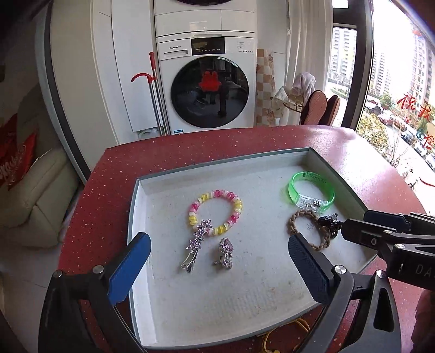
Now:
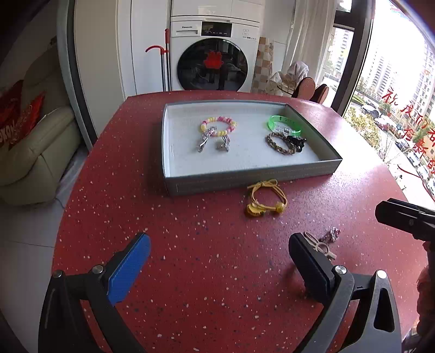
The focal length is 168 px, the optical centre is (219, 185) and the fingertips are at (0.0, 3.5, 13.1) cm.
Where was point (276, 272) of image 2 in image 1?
out of view
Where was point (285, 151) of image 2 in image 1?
[316, 249]
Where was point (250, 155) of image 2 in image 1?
[265, 270]
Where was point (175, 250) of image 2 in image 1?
out of view
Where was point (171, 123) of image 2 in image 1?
[148, 206]
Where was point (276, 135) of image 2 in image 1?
[303, 216]
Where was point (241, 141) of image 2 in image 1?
[250, 241]
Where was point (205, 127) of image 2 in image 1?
[195, 219]
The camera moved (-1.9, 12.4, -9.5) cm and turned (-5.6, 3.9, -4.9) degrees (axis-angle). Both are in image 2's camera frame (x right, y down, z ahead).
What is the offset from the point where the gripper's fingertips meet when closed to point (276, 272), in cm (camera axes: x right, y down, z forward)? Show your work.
Match in image 1: out of view, so can't triangulate
Depth ≈ 15.4 cm
Right of the camera ≈ 6.0 cm
Down from the camera ≈ 9.2 cm
From the fingertips = (right, down, depth) - fingertips = (6.0, 9.2, 15.4) - (0.0, 3.5, 13.1) = (6.0, 5.7, 2.3) cm
Between the fingers? no
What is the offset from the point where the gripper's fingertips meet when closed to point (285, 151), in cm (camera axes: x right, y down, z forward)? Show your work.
Match in image 1: (316, 249)
Lens distortion: too large to triangulate
Depth ≈ 27.0 cm
Right of the camera ≈ 11.4 cm
Down from the camera ≈ -5.8 cm
From the fingertips = (right, down, depth) - fingertips = (11.4, -5.8, 27.0) - (0.0, 3.5, 13.1) = (11.4, -9.3, 13.9) cm
Between the fingers? no
